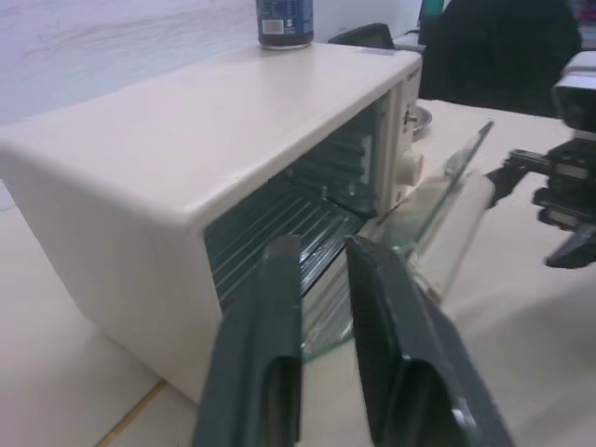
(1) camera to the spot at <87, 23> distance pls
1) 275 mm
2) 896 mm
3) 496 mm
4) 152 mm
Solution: 3
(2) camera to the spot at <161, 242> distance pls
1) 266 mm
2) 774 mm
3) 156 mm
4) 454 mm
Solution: 3
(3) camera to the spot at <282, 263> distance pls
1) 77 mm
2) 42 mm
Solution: 1
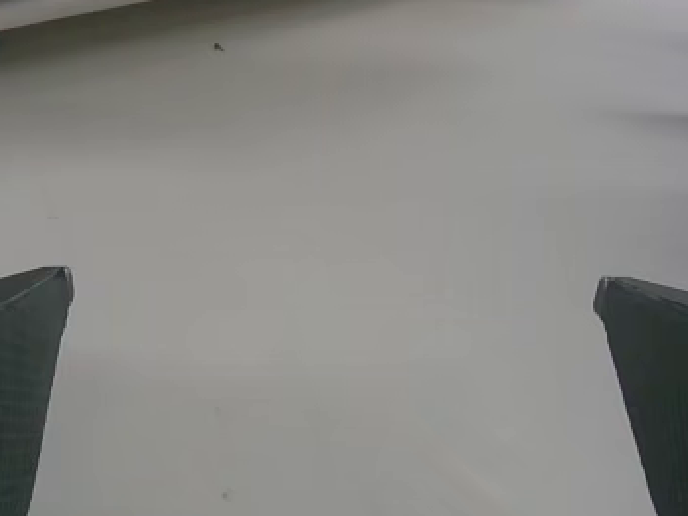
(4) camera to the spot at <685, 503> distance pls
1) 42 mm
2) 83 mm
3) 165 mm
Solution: 2
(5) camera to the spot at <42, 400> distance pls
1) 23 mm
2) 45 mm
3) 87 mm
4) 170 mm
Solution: 3
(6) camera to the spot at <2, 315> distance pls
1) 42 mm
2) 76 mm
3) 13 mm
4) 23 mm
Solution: 2
